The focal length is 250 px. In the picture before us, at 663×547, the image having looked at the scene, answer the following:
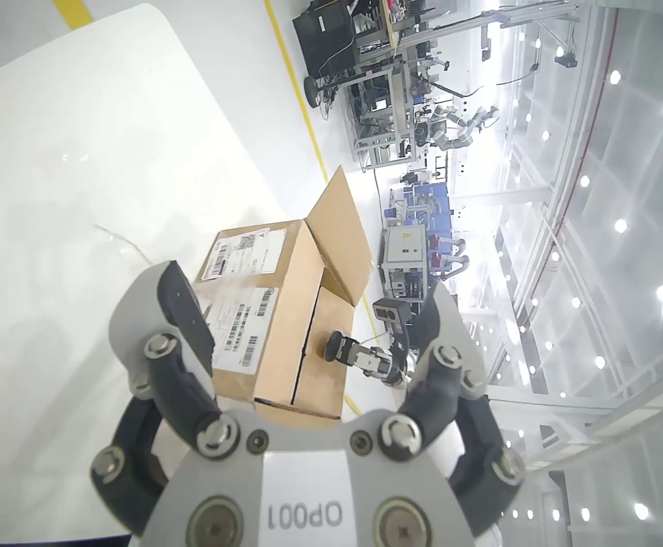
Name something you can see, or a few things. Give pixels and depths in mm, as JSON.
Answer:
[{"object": "box", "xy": [269, 315], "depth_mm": 281}]

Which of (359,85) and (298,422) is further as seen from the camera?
(359,85)

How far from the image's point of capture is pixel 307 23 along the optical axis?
1928 millimetres

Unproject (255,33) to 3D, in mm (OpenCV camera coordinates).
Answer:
(-381, -1518, 1511)

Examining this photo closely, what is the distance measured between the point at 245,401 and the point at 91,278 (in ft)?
0.680

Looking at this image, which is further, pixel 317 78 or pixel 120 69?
pixel 317 78

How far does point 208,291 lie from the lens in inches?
13.44

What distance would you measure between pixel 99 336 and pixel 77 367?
3.5cm

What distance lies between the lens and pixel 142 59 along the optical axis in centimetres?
30.2

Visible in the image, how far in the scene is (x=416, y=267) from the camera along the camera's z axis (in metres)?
4.686

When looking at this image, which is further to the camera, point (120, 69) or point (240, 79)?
point (240, 79)

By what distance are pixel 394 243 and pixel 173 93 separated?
5.066 meters

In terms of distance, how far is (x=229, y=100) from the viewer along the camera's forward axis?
1.312 m

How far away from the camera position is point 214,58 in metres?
1.213

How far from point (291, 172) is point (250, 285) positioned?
69.93 inches

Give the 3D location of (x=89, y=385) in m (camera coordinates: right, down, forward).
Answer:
(-0.234, 0.121, 0.243)

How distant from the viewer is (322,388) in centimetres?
44.9

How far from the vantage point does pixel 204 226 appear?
0.392 meters
